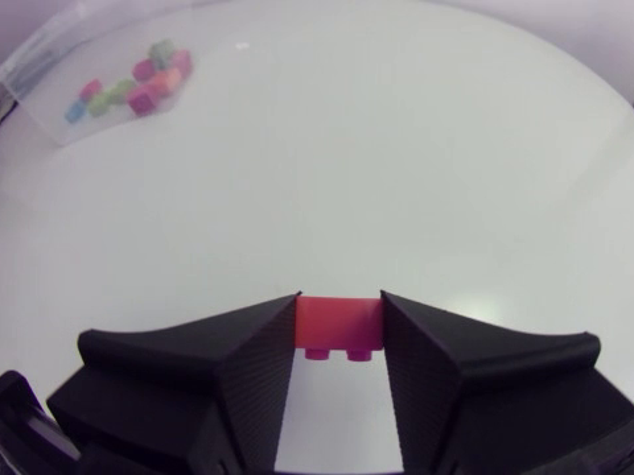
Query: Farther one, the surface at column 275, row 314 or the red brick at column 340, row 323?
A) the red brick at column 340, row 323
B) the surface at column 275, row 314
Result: A
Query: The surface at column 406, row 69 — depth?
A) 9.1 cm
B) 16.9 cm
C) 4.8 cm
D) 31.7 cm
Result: D
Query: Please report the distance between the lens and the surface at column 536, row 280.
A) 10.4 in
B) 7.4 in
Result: B
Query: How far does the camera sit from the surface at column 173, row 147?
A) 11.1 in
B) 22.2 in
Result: A
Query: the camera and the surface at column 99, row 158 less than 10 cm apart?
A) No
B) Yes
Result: A
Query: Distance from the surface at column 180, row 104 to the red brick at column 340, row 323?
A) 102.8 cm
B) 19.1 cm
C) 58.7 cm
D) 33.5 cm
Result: D
